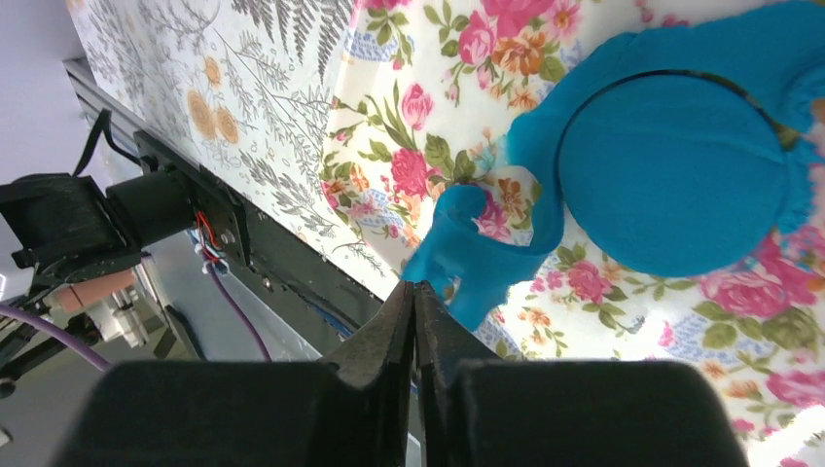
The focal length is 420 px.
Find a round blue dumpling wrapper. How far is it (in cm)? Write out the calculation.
Position in the image: (672, 175)
Endpoints: (673, 75), (673, 275)
Size in pixels = 275 - 75 = 200 px
Real size: about 6.3 cm
Depth = focal length * real size / size in pixels = 420 * 6.3 / 200 = 13.2 cm
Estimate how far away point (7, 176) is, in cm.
55.2
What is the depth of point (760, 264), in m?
0.12
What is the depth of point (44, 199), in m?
0.32
